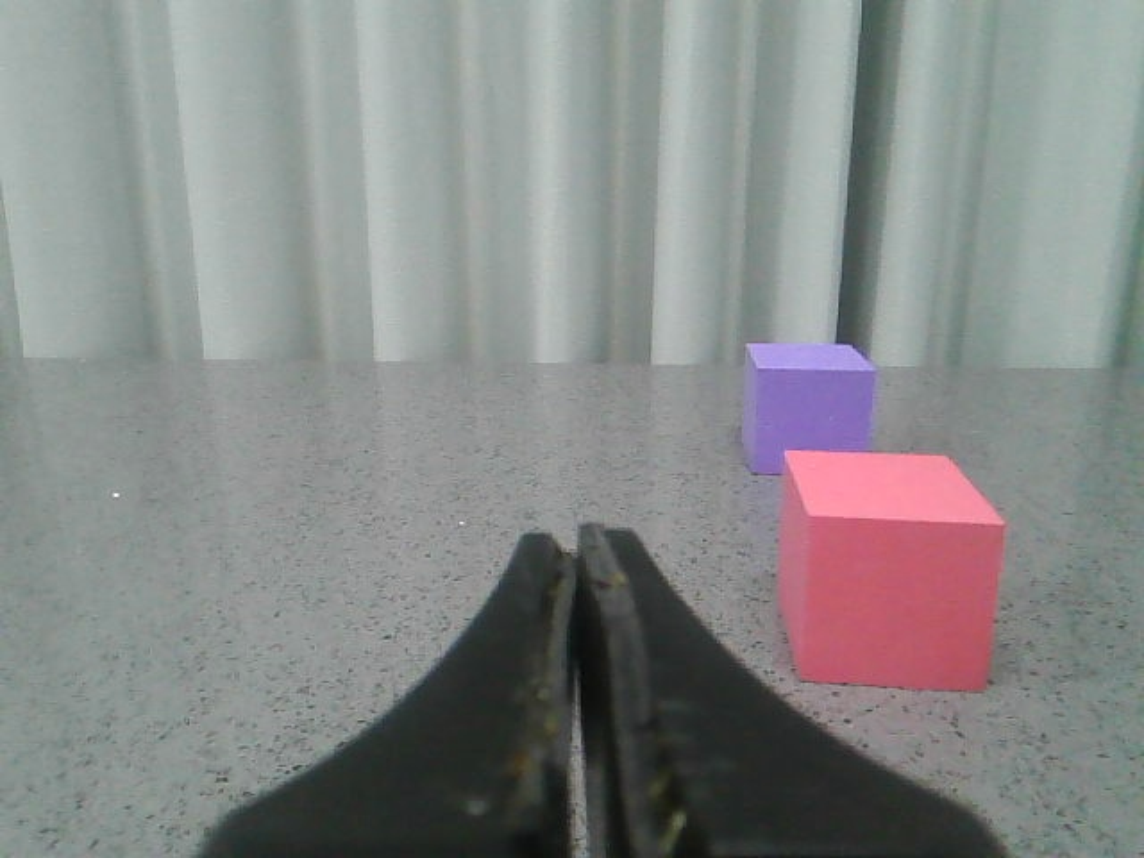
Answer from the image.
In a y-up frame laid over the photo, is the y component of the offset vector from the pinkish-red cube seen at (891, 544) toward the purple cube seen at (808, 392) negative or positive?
positive
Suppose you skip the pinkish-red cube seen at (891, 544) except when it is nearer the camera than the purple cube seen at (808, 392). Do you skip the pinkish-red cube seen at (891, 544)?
no
